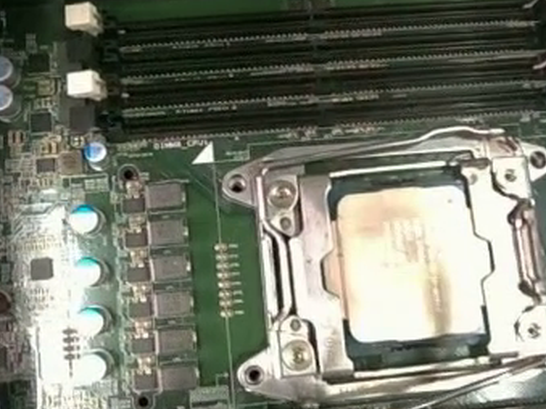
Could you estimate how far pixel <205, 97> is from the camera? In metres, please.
0.196 m
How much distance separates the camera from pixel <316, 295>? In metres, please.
0.185 m
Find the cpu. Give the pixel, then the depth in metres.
<413, 266>, 0.186 m
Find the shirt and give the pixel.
I can't see the shirt here.
